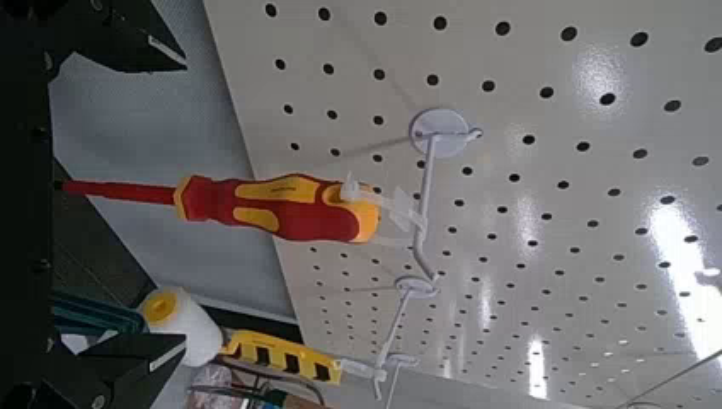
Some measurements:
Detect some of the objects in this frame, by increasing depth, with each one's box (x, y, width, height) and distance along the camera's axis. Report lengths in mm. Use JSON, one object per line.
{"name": "red yellow screwdriver", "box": [56, 174, 324, 70], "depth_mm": 159}
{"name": "white pegboard hook", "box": [409, 109, 75, 172], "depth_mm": 215}
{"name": "white pegboard", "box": [206, 0, 516, 406], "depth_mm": 256}
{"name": "white roll", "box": [140, 288, 83, 78], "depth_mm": 282}
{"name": "white pegboard hook", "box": [373, 276, 65, 124], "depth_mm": 341}
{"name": "white pegboard hook", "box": [385, 353, 34, 56], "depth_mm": 468}

